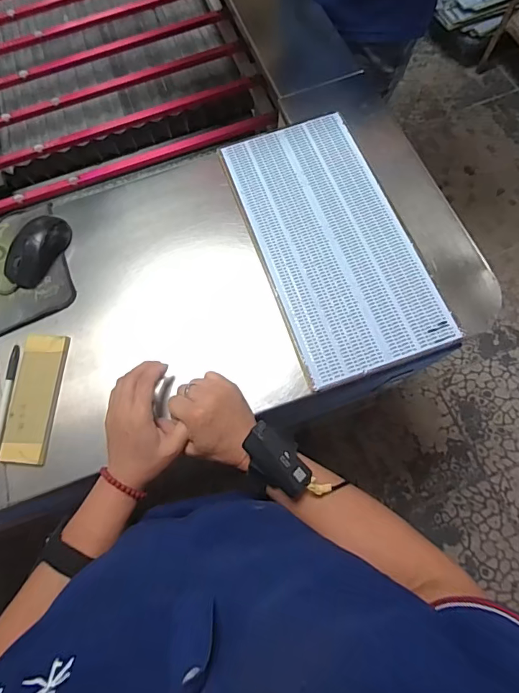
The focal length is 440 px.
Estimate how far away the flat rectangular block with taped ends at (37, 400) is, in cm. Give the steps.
Edges: (47, 335), (20, 464)
Physical span ≈ 16.3 cm
Apparent span = sqrt((47 - 20)^2 + (464 - 335)^2) = 132 px
Distance from the camera = focal length * physical span / apparent span = 440 * 16.3 / 132 = 54.3 cm
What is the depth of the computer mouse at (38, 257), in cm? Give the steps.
Edges: (60, 217), (10, 282)
Physical span ≈ 11.4 cm
Apparent span = sqrt((60 - 10)^2 + (282 - 217)^2) = 82 px
Distance from the camera = focal length * physical span / apparent span = 440 * 11.4 / 82 = 61.2 cm
